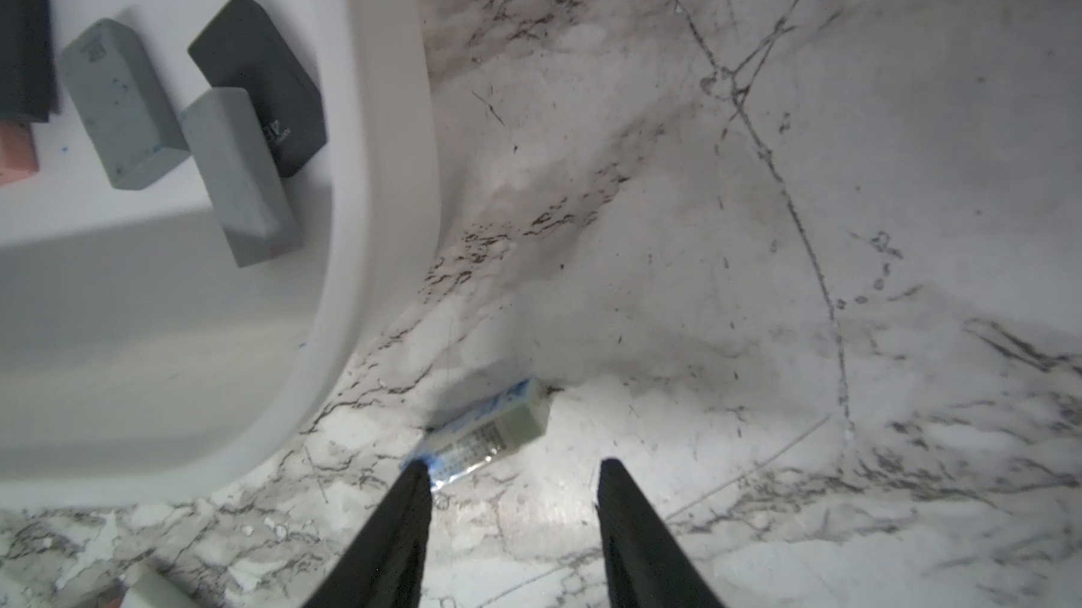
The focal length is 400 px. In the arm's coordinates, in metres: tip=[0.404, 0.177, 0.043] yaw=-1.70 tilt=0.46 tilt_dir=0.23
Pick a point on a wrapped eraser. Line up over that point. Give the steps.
Wrapped eraser: at (492, 424)
Going straight down, the gripper lands at: (536, 432)
Offset right in the picture ≈ -0.010 m
Offset up in the picture ≈ 0.009 m
Picture right, in the arm's axes = (cos(yaw), sin(yaw)) = (cos(-1.70), sin(-1.70)) = (-0.129, -0.992)
Picture up, in the arm's axes = (-sin(yaw), cos(yaw)) = (0.992, -0.129)
Move = offset right * picture right + offset up * picture up = -0.010 * (-0.129, -0.992) + 0.009 * (0.992, -0.129) = (0.010, 0.009) m
Goal = tip + move = (0.404, 0.177) + (0.010, 0.009) = (0.414, 0.186) m
Distance to move = sqrt(0.010^2 + 0.009^2) = 0.013 m
Lined up before the move (within 0.02 m)? 0.013 < 0.02, so yes
